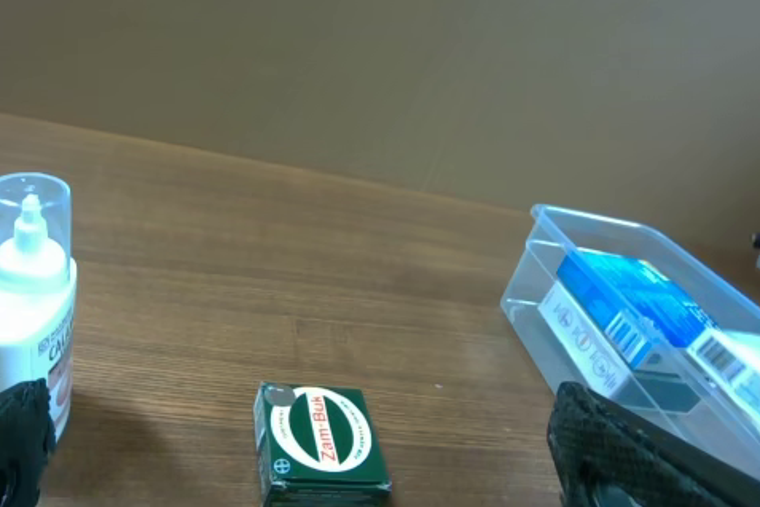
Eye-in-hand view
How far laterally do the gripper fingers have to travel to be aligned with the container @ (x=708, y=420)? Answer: right by 0.22 m
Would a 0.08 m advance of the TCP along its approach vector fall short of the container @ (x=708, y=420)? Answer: yep
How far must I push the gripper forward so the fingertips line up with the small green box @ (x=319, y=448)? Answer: 0.11 m
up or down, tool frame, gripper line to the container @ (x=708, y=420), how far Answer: down by 0.14 m
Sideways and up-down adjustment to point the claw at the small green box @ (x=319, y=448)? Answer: right by 0.01 m; down by 0.14 m
